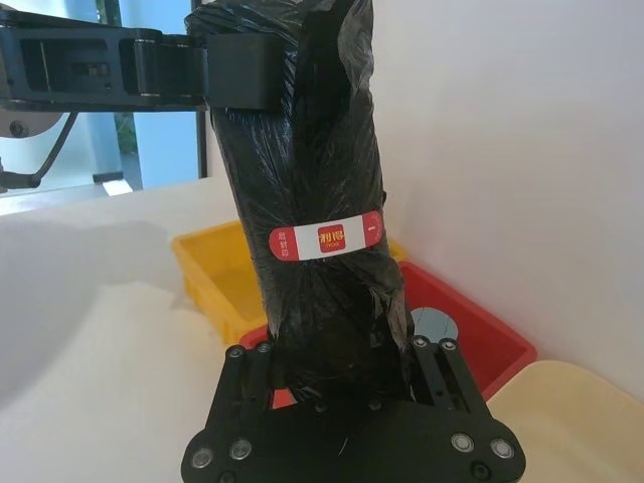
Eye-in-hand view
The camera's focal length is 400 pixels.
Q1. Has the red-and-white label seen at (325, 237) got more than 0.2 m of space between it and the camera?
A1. No.

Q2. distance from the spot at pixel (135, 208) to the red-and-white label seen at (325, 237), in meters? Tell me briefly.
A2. The distance is about 0.603 m.

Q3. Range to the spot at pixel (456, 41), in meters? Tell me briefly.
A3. That's 0.394 m.

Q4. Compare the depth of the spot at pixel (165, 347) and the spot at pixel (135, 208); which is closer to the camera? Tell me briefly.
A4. The spot at pixel (165, 347), it seems.

